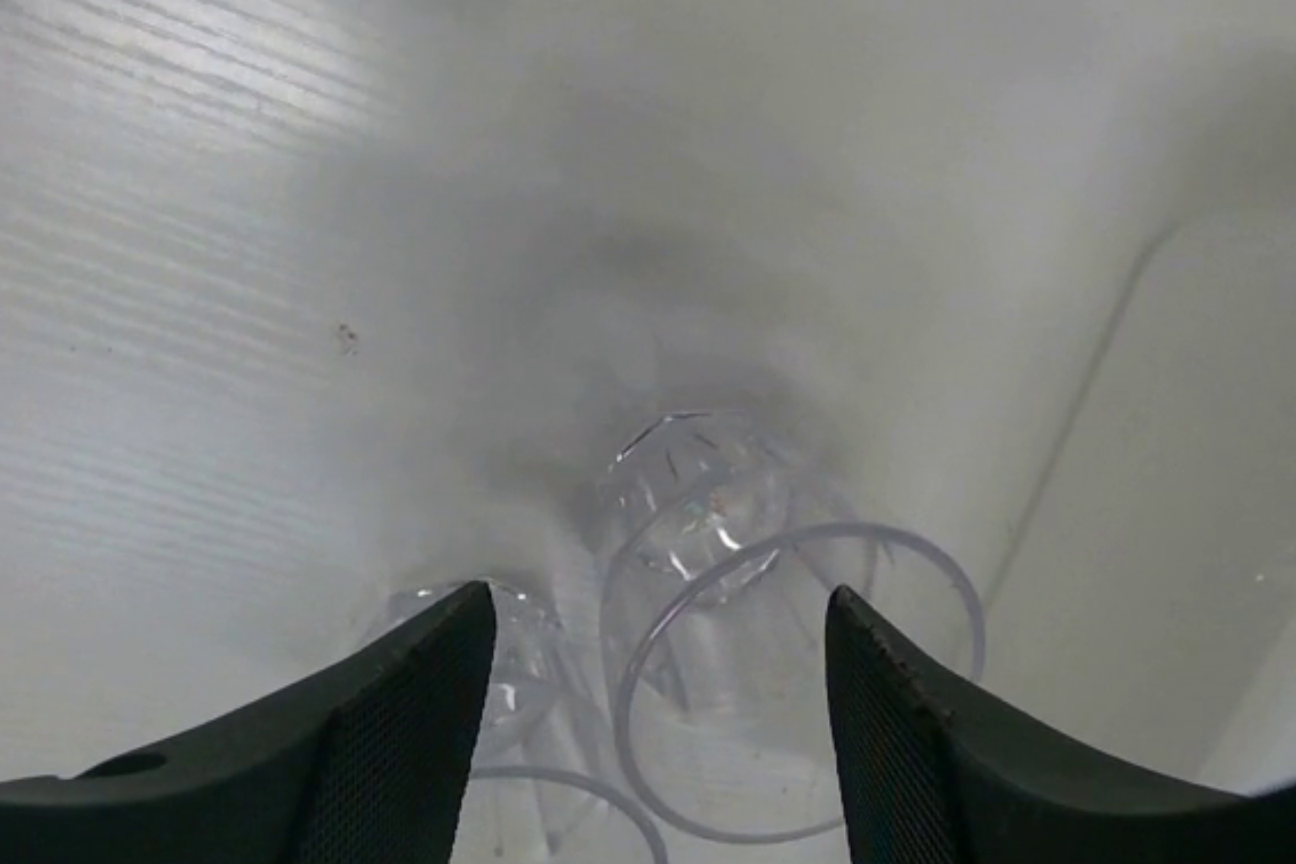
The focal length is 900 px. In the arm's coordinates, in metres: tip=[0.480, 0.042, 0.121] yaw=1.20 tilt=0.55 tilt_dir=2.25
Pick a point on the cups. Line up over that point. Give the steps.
Cups: pixel (531, 698)
Spot straight below the gripper: (557, 412)
Gap right in the picture ~ -0.012 m
Gap up in the picture ~ -0.094 m
Picture right, in the arm's axes = (cos(yaw), sin(yaw)) = (cos(1.20), sin(1.20)) = (0.362, 0.932)
Picture up, in the arm's axes = (-sin(yaw), cos(yaw)) = (-0.932, 0.362)
Move = gap right * picture right + gap up * picture up = -0.012 * (0.362, 0.932) + (-0.094) * (-0.932, 0.362) = (0.083, -0.045) m
Goal = tip + move = (0.480, 0.042) + (0.083, -0.045) = (0.563, -0.003) m
Length of the move = sqrt(0.083**2 + (-0.045)**2) = 0.094 m
Already lined up (within 0.02 m)? 0.094 >= 0.02, so no
